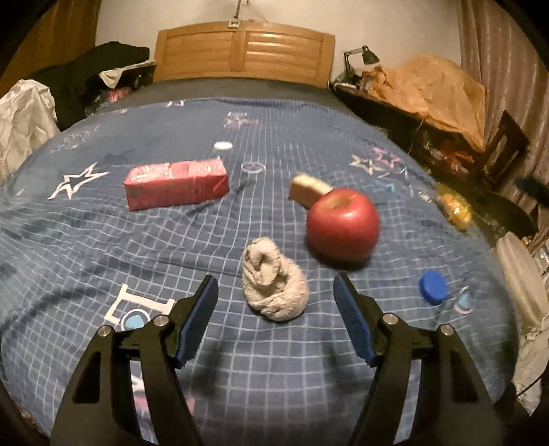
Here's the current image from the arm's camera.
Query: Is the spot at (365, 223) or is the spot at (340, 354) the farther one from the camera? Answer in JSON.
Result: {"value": "spot at (365, 223)"}
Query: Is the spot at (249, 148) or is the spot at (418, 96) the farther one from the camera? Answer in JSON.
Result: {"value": "spot at (418, 96)"}
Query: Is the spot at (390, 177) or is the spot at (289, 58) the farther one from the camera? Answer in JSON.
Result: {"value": "spot at (289, 58)"}
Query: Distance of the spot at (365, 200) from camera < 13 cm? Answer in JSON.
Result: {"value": false}
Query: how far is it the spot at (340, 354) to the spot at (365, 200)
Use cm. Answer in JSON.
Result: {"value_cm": 14.3}
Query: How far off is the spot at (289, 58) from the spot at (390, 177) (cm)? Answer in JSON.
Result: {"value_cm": 155.2}
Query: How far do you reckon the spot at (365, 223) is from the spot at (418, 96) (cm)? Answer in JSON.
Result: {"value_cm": 156.2}
